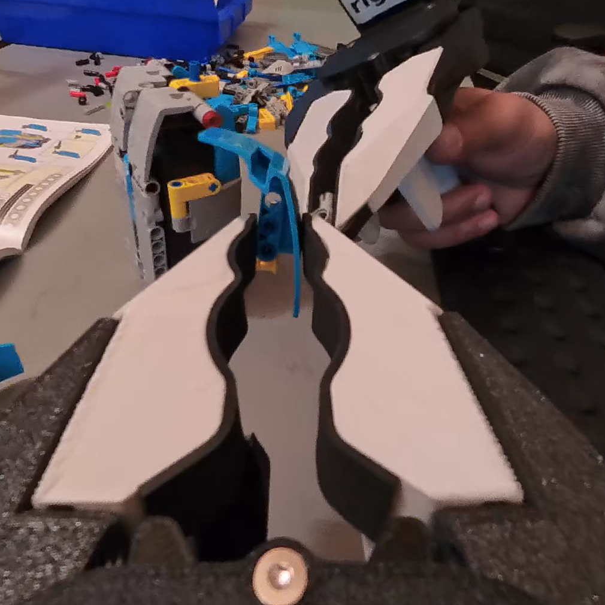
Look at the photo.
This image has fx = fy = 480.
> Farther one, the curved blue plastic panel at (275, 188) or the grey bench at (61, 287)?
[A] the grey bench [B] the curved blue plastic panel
A
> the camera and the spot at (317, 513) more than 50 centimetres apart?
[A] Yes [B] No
B
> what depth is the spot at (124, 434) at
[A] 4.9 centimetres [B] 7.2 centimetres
B
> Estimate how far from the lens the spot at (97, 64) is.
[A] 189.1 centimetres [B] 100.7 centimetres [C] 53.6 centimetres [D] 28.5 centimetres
C
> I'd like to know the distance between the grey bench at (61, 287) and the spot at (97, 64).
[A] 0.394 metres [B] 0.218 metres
A
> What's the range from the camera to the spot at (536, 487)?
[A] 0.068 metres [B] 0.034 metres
A
